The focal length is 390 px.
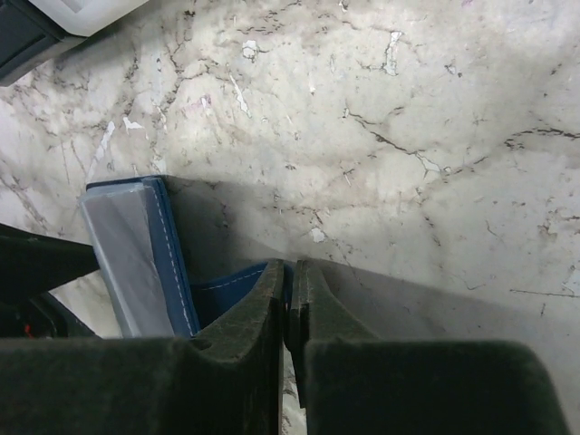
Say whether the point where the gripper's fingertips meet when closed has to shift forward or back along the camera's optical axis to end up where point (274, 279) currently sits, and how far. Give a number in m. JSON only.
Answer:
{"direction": "back", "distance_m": 0.028}

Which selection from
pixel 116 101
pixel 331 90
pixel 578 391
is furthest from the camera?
pixel 116 101

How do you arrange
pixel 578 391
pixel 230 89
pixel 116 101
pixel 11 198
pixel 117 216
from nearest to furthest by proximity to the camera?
1. pixel 578 391
2. pixel 230 89
3. pixel 117 216
4. pixel 116 101
5. pixel 11 198

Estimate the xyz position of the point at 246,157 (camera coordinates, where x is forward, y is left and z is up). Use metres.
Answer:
(0.162, 0.017, 0.025)

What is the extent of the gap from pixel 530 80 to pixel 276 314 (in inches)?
3.27

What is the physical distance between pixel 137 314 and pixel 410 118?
0.15 meters

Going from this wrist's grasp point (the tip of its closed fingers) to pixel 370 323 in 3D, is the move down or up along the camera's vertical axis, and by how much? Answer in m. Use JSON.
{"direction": "down", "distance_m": 0.019}

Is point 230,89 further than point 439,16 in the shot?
Yes

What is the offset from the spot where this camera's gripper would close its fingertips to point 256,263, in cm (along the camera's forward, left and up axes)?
(2.4, 1.7, -0.1)

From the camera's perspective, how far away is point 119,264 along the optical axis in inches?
7.33

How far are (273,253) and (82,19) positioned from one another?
0.390ft

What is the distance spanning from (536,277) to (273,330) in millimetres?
71

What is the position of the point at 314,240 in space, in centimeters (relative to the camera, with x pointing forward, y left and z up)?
(14.8, -1.0, -0.9)

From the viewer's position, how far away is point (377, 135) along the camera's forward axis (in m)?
0.12

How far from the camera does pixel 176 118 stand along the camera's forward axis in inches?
7.39

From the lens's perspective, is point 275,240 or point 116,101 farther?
point 116,101

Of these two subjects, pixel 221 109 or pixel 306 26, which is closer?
pixel 306 26

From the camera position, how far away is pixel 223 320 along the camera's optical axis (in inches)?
3.56

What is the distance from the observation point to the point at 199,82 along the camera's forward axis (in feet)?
0.56

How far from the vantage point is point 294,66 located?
136 mm

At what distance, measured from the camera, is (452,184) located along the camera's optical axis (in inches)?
4.30

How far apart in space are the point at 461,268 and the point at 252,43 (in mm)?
108

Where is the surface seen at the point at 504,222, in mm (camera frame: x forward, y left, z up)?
(102, -58, -1)

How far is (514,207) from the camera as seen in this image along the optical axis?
0.328 feet

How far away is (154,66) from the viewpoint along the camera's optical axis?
190 millimetres

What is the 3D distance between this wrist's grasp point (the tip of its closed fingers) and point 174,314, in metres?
0.07
